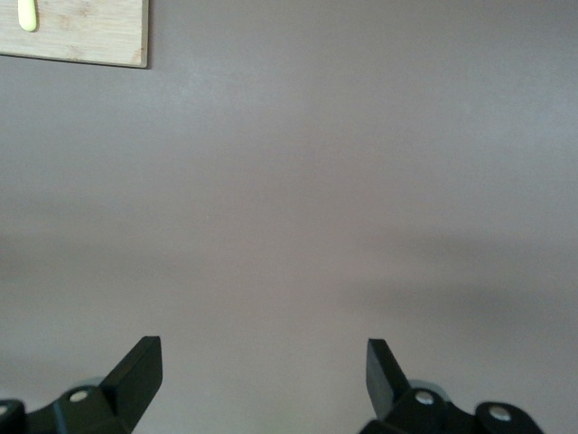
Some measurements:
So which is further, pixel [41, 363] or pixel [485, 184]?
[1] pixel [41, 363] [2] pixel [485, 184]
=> 1
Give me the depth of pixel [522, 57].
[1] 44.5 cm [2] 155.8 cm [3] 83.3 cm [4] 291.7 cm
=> 1
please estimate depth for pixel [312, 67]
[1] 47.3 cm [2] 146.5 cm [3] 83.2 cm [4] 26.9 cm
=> 1
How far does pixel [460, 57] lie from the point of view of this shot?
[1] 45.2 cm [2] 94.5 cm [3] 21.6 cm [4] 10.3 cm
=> 1
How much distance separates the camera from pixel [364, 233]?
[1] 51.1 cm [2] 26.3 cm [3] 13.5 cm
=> 1
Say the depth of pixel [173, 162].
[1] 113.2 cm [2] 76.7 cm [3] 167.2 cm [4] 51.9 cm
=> 4
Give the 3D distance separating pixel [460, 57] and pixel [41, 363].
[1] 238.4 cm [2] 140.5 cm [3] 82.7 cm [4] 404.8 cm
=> 3
